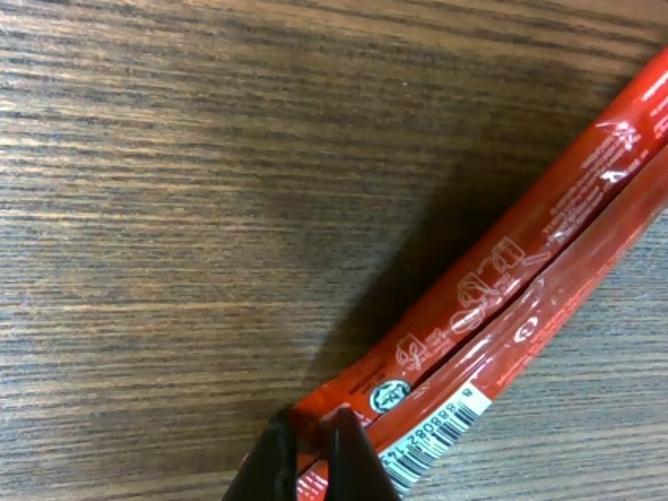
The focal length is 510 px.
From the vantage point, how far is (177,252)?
8.2 centimetres

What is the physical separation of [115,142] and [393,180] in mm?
46

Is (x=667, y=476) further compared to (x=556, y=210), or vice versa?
(x=667, y=476)

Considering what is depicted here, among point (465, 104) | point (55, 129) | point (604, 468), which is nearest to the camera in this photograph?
point (55, 129)

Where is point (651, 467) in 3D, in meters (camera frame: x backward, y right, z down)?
(-0.135, 0.083, 0.057)

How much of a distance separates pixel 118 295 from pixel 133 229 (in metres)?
0.01

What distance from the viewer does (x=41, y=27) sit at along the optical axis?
0.226ft

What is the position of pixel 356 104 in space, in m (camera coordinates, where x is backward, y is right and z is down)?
(-0.086, 0.004, -0.024)

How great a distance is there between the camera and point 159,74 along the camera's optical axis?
75 mm

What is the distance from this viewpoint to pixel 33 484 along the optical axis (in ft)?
0.27

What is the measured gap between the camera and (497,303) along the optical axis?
9.0cm

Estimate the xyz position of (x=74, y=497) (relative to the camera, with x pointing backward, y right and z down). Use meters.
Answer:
(-0.086, -0.045, 0.043)

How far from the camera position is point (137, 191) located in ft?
0.26

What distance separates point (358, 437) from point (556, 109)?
0.07 m

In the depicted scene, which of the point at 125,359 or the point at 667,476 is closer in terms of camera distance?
the point at 125,359

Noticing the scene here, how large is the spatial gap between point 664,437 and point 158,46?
0.15 metres

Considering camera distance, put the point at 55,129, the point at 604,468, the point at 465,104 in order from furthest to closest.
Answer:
the point at 604,468, the point at 465,104, the point at 55,129

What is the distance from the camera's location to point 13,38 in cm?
6.8

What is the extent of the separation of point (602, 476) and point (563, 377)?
1.38 inches

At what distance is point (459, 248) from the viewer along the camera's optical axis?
99 millimetres

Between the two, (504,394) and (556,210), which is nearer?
(556,210)

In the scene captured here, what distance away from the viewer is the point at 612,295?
0.378 ft
